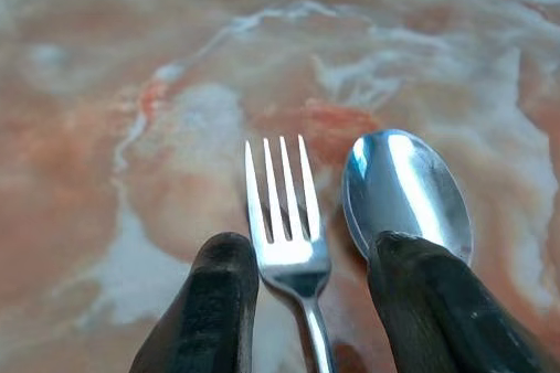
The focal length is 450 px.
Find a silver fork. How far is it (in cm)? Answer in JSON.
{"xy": [294, 265], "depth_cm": 13.6}
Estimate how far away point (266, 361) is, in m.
0.119
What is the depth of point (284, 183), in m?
0.160
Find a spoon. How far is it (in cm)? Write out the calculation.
Position in the image: (400, 188)
Edge pixels: (343, 191), (462, 197)
Apparent size = √((462 − 343)² + (197 − 191)²) = 119 px
True size ≈ 3.9 cm
Distance = focal length × true size / apparent size = 450 × 3.9 / 119 = 14.7 cm
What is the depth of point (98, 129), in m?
0.180
